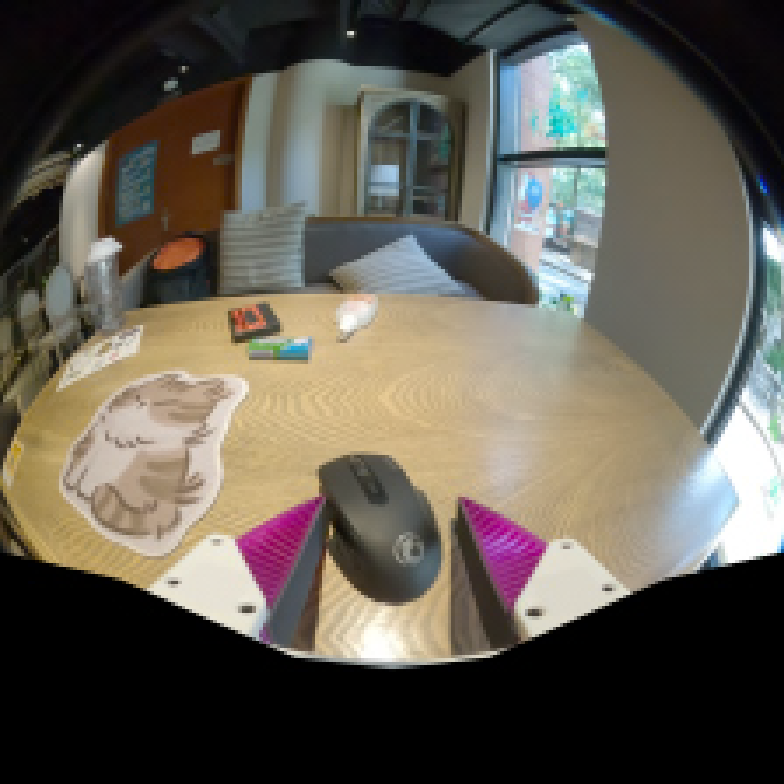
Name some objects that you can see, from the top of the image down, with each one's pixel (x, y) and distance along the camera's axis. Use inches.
- wooden glass cabinet: [407, 141]; 68.0 in
- striped pillow: [264, 250]; 47.6 in
- striped pillow: [400, 267]; 47.7 in
- gray sofa: [488, 271]; 49.5 in
- black and orange backpack: [180, 271]; 39.7 in
- white plastic bottle: [358, 309]; 18.7 in
- black and red box: [250, 320]; 17.6 in
- green and blue box: [271, 348]; 14.7 in

